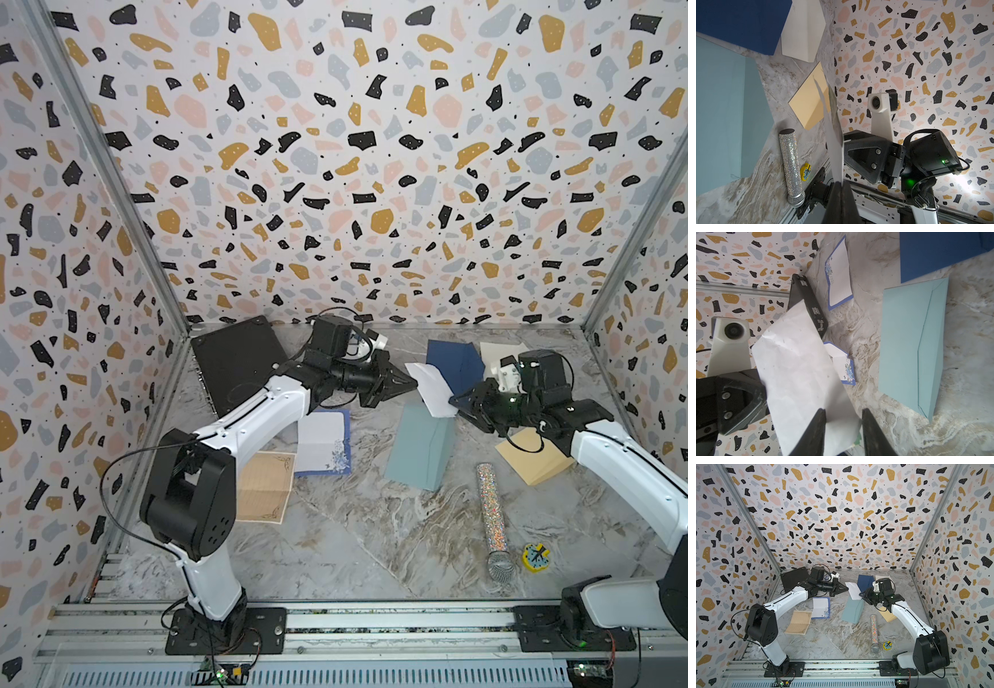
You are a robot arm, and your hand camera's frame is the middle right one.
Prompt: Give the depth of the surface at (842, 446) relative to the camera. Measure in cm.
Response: roughly 9.2 cm

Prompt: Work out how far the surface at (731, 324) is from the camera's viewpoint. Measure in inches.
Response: roughly 6.6 in

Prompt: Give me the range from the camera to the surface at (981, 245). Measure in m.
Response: roughly 0.155 m

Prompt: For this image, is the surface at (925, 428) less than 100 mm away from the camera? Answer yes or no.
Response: no

